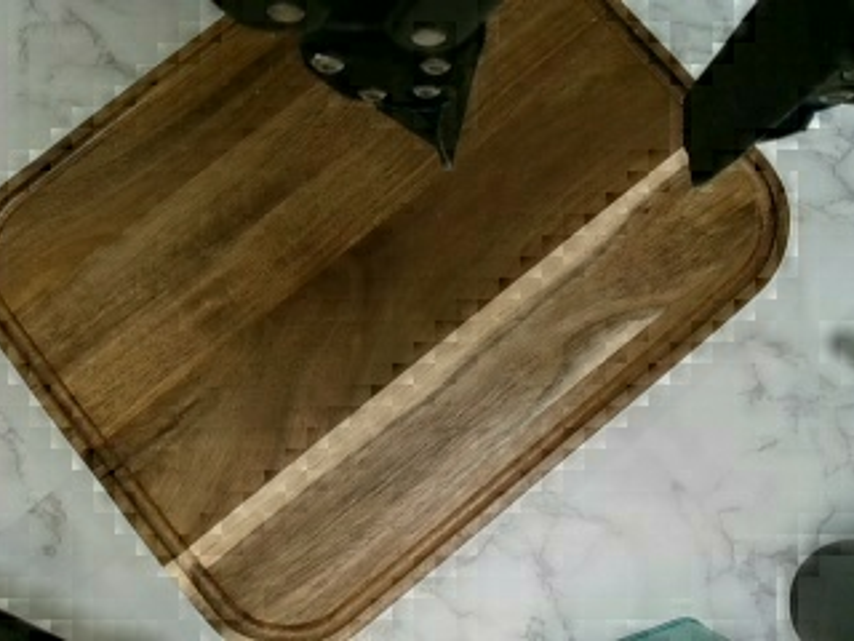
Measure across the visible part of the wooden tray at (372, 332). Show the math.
Real size ≈ 39.1 cm
Edge pixels: (97, 474), (649, 32)
Size in pixels = √((649 − 97)² + (474 − 32)²) = 707 px
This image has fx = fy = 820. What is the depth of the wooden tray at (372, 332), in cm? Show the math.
Depth = focal length × real size / size in pixels = 820 × 39.1 / 707 = 45.3 cm
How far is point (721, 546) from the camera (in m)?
0.445
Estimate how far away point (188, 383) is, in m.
0.444
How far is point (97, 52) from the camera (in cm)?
47.3
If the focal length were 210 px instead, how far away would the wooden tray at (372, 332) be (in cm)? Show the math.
Depth = focal length × real size / size in pixels = 210 × 39.1 / 707 = 11.6 cm
